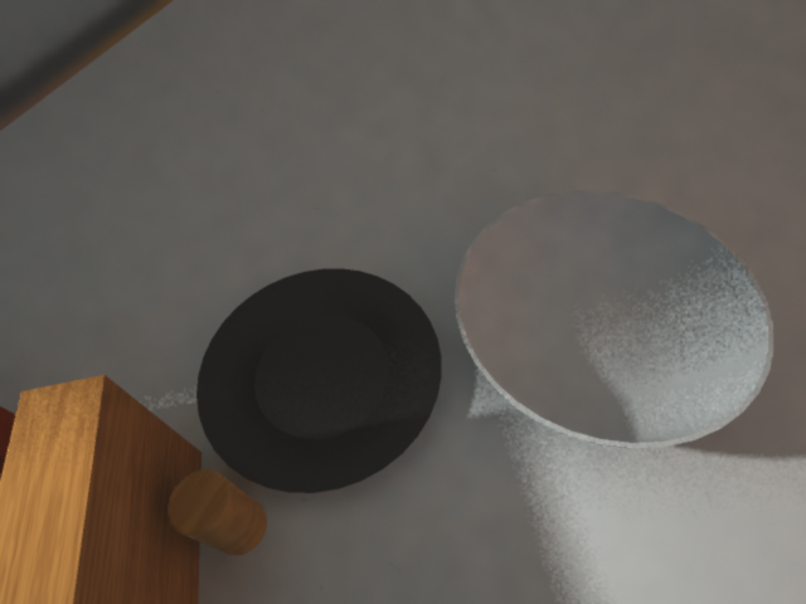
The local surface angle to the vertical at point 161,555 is 0°.
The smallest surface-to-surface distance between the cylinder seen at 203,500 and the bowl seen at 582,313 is 153 mm.
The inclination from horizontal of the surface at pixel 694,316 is 37°.
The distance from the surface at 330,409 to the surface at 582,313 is 196 mm.
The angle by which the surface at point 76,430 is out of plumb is 90°.
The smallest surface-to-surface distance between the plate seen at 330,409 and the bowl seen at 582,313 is 26 mm.
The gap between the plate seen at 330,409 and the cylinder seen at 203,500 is 8 mm.
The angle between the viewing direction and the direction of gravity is 34°.
